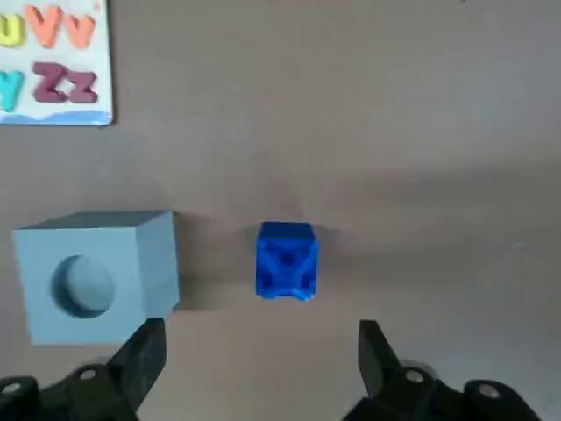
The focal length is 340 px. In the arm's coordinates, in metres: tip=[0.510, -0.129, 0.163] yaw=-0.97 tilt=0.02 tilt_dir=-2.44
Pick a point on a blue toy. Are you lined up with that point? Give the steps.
Blue toy: pixel (286, 260)
Where the gripper would land: (272, 268)
Offset right in the image ≈ 0.011 m
Offset up in the image ≈ 0.005 m
Image right, in the arm's axes = (cos(yaw), sin(yaw)) = (cos(-0.97), sin(-0.97)) = (0.565, -0.825)
Image up, in the arm's axes = (-sin(yaw), cos(yaw)) = (0.825, 0.565)
Move = offset right * image right + offset up * image up = 0.011 * (0.565, -0.825) + 0.005 * (0.825, 0.565) = (0.010, -0.006) m
Target = tip + move = (0.510, -0.129) + (0.010, -0.006) = (0.520, -0.135) m
Distance to move = sqrt(0.010^2 + (-0.006)^2) = 0.012 m
Lined up (within 0.02 m)? 0.012 < 0.02, so yes
